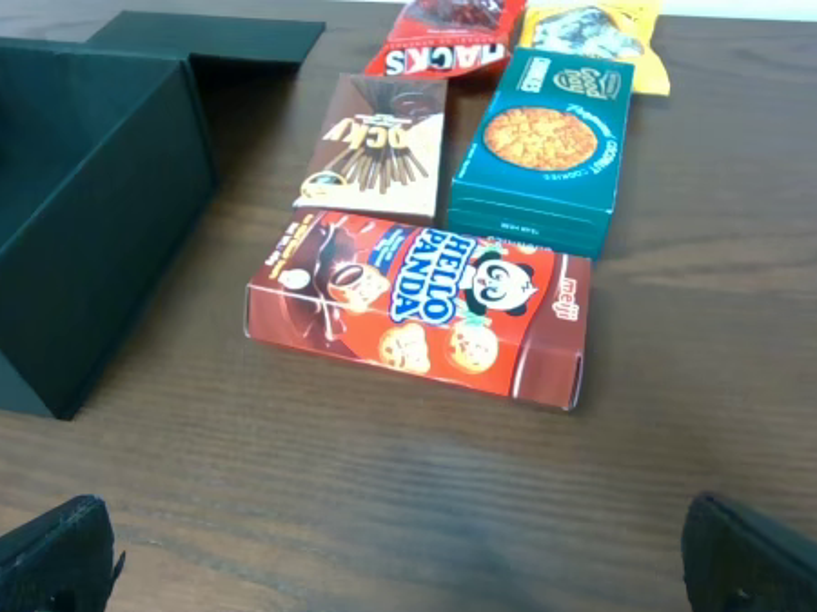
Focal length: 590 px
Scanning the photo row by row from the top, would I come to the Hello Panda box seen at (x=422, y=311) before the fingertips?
Yes.

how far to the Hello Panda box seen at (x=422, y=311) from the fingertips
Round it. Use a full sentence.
Measured from the fingertips, the Hello Panda box is 15 centimeters away.

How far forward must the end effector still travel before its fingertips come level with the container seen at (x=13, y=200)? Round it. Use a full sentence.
Along where the gripper points, the separation between its tips and the container is 29 centimeters.

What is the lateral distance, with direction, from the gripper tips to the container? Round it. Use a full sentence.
The lateral offset of the container from the gripper fingertips is 24 centimeters left.

